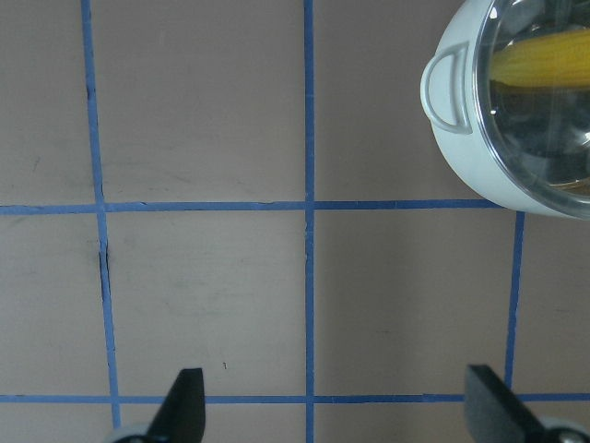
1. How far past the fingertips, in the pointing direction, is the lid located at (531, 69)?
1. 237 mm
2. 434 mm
1
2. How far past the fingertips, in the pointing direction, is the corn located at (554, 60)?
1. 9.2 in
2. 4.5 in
1
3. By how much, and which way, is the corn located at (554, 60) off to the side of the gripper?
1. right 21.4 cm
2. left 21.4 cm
1
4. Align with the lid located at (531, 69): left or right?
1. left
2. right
2
